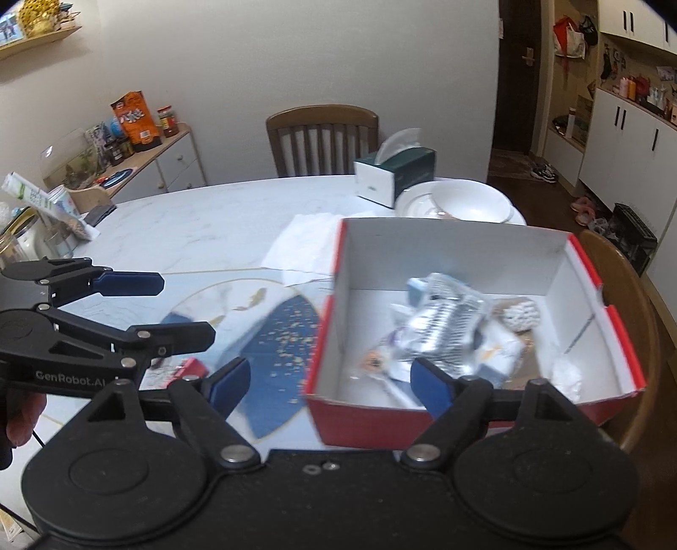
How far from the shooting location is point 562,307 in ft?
1.006

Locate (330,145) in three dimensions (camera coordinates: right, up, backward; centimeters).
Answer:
(-0.6, 58.3, -118.4)

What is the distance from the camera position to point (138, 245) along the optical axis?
21.57 inches

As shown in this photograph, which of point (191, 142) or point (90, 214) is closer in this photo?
point (90, 214)

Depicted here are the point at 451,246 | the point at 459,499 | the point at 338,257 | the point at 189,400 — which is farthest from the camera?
the point at 451,246

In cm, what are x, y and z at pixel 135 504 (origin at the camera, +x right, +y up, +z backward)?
(-3.2, -3.5, -3.4)

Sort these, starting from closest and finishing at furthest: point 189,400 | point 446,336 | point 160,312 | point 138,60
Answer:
point 189,400 → point 446,336 → point 160,312 → point 138,60

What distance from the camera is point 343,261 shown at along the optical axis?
0.326m

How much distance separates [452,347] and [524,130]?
10.257 feet

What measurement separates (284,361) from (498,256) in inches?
10.82

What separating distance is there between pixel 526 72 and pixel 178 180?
2899 millimetres

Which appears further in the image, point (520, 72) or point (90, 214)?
point (520, 72)

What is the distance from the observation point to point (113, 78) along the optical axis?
91.9cm

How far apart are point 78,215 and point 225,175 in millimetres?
735

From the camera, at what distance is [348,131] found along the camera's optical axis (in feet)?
3.674

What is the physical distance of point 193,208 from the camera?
61.9cm

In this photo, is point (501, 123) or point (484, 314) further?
point (501, 123)

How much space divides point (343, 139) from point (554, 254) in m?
1.026

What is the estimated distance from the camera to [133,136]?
0.968 meters

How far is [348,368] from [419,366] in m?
0.202

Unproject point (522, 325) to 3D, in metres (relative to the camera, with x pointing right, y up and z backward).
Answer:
(0.195, -0.037, -0.280)

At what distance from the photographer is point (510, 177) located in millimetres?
2169

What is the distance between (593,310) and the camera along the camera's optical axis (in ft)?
0.785
